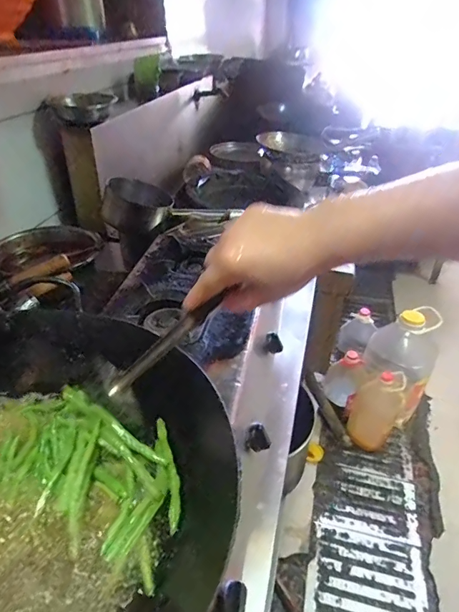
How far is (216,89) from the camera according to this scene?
6.004 ft

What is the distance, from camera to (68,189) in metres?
1.254

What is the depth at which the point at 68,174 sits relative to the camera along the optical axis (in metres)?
1.223

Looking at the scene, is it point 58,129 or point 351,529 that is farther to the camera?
point 351,529

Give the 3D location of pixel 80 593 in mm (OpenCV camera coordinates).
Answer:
(-124, 240, 341)

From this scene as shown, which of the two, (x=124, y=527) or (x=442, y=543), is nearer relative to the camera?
(x=124, y=527)

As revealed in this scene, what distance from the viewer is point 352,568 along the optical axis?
1.240 meters

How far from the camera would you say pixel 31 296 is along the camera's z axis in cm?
79.6

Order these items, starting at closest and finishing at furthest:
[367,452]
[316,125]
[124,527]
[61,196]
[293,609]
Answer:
[124,527] → [293,609] → [61,196] → [367,452] → [316,125]

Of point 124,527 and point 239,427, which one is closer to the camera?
point 124,527

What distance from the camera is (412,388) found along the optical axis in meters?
1.638

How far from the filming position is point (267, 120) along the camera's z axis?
2127 mm

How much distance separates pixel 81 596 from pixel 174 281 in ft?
2.046

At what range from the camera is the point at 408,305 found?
85.87 inches

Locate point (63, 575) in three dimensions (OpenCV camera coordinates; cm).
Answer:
(-14.2, 23.2, 35.1)

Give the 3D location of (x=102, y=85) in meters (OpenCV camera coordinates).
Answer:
(-0.465, -0.808, 1.501)

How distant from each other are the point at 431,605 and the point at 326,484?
42.8 cm

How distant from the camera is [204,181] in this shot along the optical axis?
58.76 inches

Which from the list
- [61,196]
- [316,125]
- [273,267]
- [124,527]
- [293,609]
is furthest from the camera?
[316,125]

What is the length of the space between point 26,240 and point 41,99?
15.35 inches

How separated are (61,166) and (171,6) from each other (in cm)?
179.6

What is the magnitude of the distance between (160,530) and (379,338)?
1.542m

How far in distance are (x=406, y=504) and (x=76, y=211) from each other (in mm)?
1475
